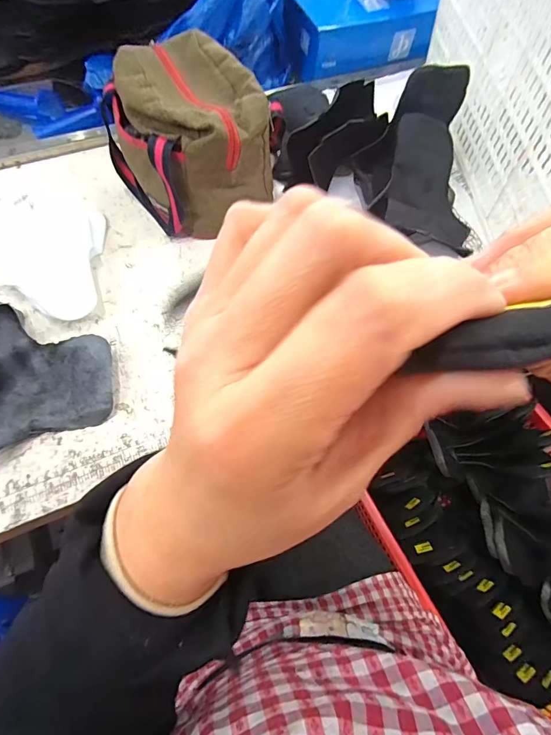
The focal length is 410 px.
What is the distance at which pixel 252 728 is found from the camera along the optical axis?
0.207m

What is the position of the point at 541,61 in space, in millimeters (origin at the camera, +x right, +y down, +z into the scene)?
(300, -345, 452)

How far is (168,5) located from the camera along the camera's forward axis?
661 millimetres

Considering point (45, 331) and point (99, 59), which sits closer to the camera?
point (45, 331)

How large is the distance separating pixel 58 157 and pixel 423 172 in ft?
1.833

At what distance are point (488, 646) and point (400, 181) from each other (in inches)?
30.55

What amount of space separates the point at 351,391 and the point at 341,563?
1.617 ft

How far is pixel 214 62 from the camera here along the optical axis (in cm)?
52.8

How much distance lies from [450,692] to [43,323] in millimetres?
550

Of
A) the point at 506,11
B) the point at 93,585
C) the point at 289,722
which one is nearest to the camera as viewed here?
the point at 93,585

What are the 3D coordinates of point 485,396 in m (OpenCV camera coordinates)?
(0.054, 0.007, 0.104)

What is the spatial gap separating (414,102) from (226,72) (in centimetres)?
24.8

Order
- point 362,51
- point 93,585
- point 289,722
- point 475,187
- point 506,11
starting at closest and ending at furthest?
point 93,585 < point 289,722 < point 506,11 < point 475,187 < point 362,51

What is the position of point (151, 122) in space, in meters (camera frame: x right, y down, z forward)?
(-0.150, -0.298, 0.492)

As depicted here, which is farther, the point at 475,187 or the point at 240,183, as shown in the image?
the point at 475,187

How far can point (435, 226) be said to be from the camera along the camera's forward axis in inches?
22.75

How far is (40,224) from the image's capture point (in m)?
0.590

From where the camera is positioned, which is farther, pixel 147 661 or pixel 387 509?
pixel 387 509

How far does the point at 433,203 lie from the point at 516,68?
17.4 cm

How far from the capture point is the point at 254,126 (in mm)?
480

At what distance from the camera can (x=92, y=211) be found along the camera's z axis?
0.595m

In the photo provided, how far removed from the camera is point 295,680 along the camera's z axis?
246 millimetres

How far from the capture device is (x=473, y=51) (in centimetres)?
59.0
